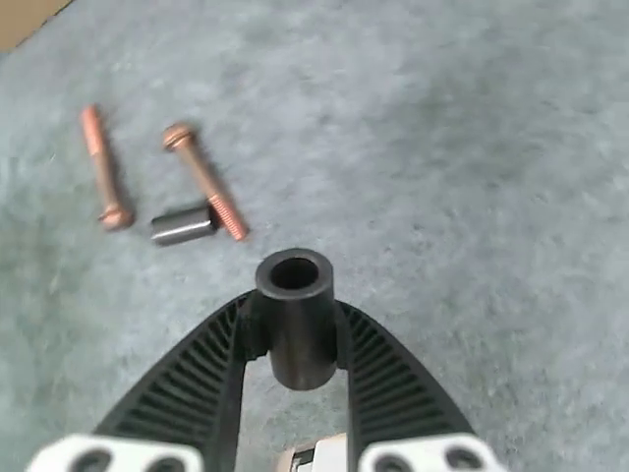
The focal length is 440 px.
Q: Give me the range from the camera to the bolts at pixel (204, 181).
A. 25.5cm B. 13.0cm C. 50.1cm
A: A.
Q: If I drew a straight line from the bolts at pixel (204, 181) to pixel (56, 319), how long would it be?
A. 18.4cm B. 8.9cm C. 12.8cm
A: C.
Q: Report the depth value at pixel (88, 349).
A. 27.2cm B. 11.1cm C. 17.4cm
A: A.
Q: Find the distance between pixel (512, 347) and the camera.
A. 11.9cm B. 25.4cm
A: B.
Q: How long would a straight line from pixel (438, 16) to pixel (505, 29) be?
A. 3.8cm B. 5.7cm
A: A.
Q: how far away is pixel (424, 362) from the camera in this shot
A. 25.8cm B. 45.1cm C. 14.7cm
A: A.
